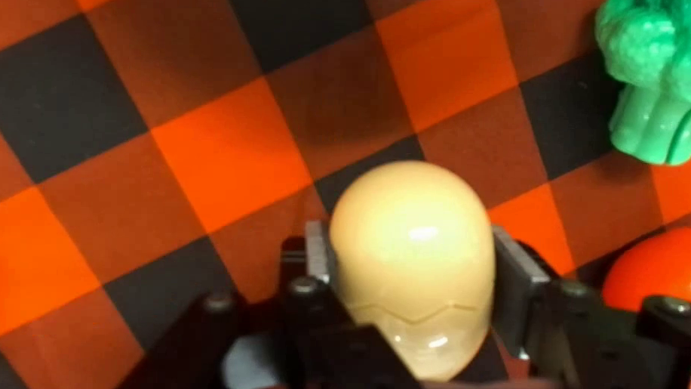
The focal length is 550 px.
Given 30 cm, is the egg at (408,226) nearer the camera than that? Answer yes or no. Yes
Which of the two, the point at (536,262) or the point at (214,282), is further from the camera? point at (214,282)
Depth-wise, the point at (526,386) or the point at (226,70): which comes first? point at (526,386)
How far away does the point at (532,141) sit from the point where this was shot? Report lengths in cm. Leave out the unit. 20.7
